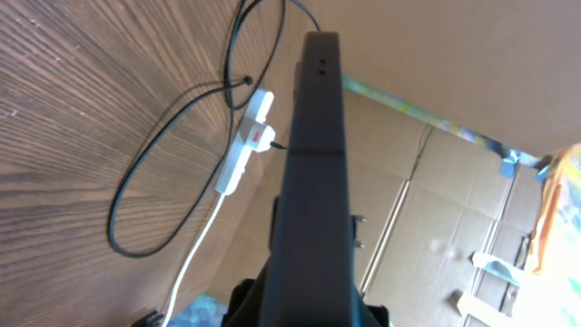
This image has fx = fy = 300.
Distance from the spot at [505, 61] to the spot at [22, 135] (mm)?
~814mm.
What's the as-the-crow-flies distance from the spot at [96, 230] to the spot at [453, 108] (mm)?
~937mm.
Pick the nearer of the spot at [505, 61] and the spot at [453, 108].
The spot at [505, 61].
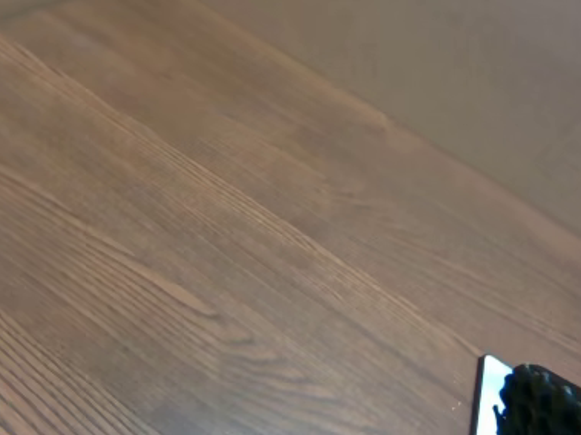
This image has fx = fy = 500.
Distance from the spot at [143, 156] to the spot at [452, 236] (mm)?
~421mm.
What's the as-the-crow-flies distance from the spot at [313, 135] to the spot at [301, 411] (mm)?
~411mm.
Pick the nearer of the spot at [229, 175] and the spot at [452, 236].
The spot at [229, 175].
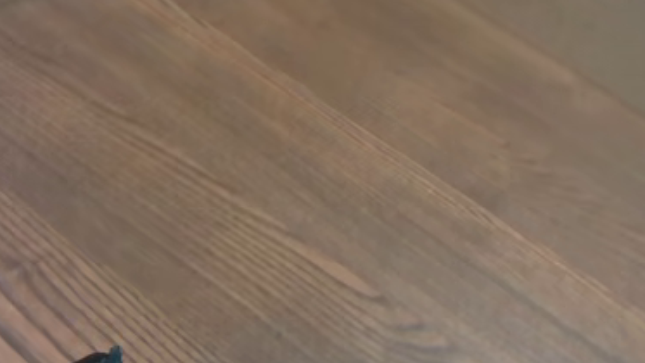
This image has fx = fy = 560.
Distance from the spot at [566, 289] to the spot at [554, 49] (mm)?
~434mm.
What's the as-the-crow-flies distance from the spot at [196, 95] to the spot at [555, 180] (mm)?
~397mm.
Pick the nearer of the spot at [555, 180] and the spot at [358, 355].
The spot at [358, 355].
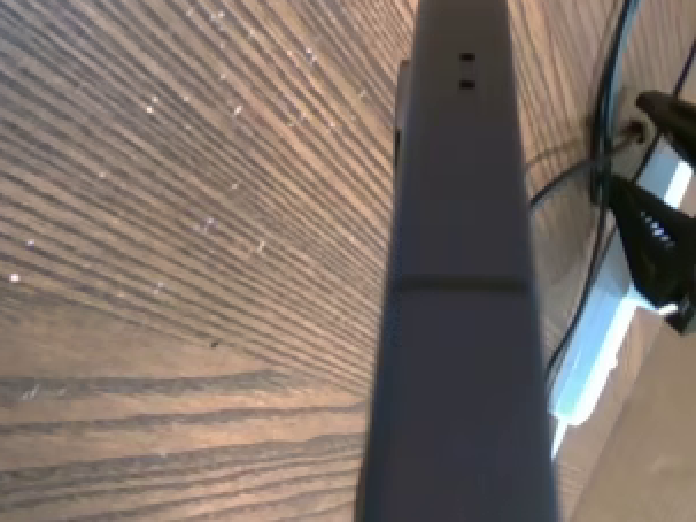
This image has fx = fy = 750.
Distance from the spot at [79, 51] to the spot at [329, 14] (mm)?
~69mm.
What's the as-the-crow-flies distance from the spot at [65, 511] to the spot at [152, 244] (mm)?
~66mm.
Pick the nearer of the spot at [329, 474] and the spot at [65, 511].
The spot at [65, 511].
